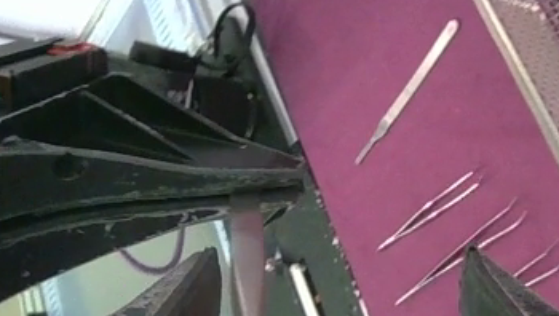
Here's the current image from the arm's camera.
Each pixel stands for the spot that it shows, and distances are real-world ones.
| point <93, 39>–point <206, 86> distance | 14.5 inches |
| sensor-to-point <93, 39> distance | 34.6 inches |
| Euclidean distance point <280, 222> to point <518, 96> | 9.3 inches |
| point <280, 222> camera distance | 22.6 inches |
| est. distance point <264, 112> to point <297, 131> | 1.8 inches |
| depth reading for point <518, 96> | 16.2 inches |
| nearer item, point <264, 112> vs point <356, 209> | point <356, 209> |
